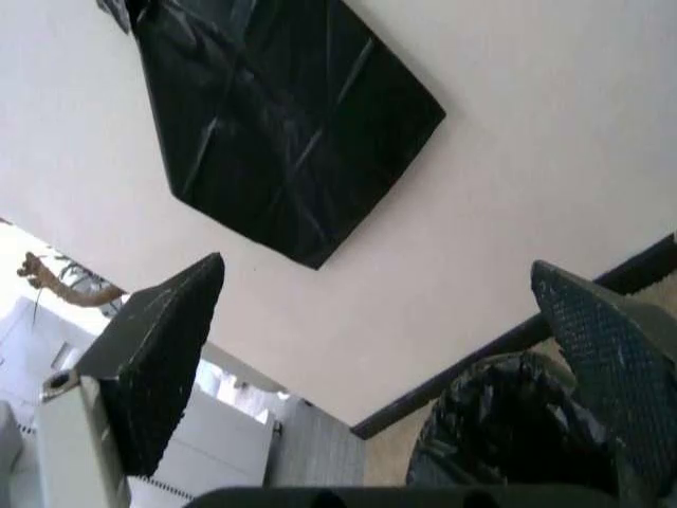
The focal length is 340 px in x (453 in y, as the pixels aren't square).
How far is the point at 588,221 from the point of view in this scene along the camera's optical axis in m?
0.495

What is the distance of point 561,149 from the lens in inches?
17.30

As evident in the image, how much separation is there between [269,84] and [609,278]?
568 mm

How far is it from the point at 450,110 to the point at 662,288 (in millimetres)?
402

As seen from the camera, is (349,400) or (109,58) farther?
(349,400)

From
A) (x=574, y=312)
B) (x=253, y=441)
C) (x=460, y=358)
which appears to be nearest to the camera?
(x=574, y=312)

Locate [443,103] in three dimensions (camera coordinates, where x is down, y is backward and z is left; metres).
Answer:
(-0.143, -0.429, -0.137)

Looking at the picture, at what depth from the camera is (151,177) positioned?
57.7 centimetres

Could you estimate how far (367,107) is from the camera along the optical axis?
42.3 cm

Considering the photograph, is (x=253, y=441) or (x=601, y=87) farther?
(x=253, y=441)

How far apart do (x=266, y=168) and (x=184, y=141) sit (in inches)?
4.39

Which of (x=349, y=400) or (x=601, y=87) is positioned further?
(x=349, y=400)

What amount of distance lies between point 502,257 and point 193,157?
0.491m

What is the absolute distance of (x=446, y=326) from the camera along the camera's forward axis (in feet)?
2.233

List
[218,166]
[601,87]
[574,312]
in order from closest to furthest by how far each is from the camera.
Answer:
[574,312] < [601,87] < [218,166]

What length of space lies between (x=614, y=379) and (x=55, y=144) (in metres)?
0.740

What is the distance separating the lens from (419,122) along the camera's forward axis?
0.425 metres

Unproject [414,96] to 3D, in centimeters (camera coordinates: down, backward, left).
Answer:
(-14.2, -41.0, -9.5)

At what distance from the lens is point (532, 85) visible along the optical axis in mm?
400

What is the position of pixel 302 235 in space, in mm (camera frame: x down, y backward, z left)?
(-24, -563, 53)

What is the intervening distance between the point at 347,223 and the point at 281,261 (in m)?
0.172

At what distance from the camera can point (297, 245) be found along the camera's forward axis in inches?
22.66

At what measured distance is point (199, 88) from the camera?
1.407ft
